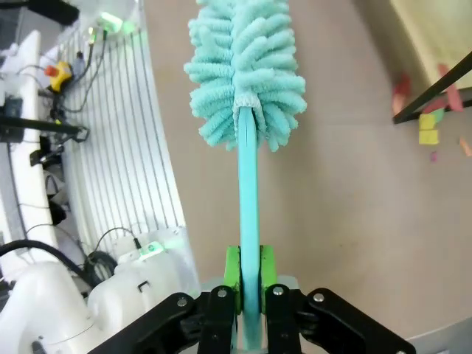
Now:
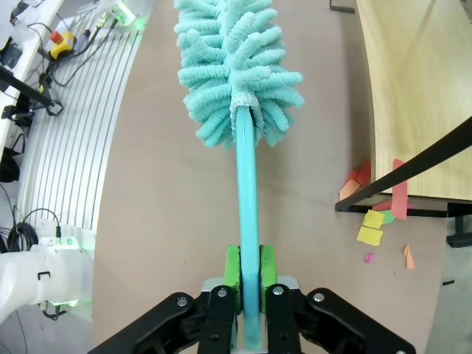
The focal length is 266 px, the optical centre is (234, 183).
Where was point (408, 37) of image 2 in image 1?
out of view
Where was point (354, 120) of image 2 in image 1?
[378, 41]
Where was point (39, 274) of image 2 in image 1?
[139, 287]
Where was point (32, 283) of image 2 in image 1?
[137, 297]
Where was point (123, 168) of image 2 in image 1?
[188, 155]
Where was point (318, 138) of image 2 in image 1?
[356, 65]
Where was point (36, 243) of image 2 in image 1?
[116, 264]
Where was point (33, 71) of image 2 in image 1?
[41, 111]
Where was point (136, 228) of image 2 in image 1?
[223, 204]
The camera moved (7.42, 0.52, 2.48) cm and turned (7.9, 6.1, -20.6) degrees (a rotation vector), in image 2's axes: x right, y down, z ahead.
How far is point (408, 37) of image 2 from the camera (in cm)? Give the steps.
Same point in image 1: out of view, so can't triangulate
Depth by eye ≈ 23.1 cm
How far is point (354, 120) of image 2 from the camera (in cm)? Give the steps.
Same point in image 1: (378, 41)
Lens distortion: too large to triangulate
Depth by eye ≈ 38.6 cm
